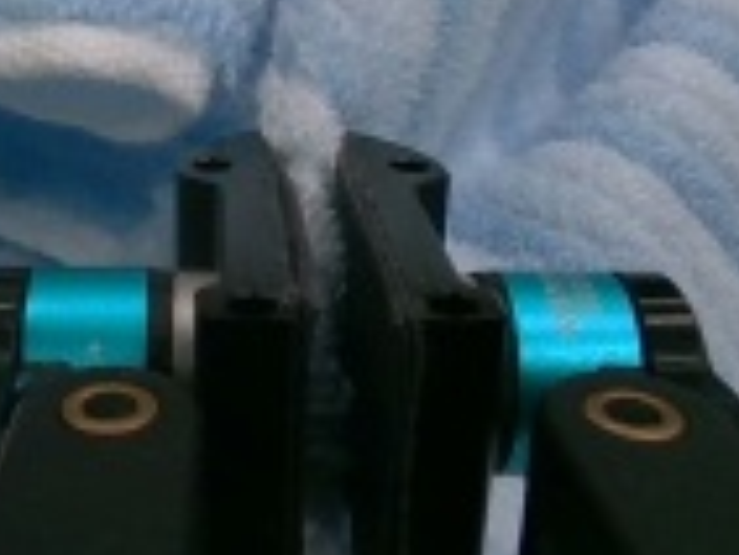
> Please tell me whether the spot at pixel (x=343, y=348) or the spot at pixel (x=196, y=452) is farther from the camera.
The spot at pixel (x=343, y=348)
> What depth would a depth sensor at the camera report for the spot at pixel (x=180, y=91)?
About 97 millimeters
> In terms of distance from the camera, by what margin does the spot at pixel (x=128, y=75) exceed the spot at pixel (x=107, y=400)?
About 23 millimeters
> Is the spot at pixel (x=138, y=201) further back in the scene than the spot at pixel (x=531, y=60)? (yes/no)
No
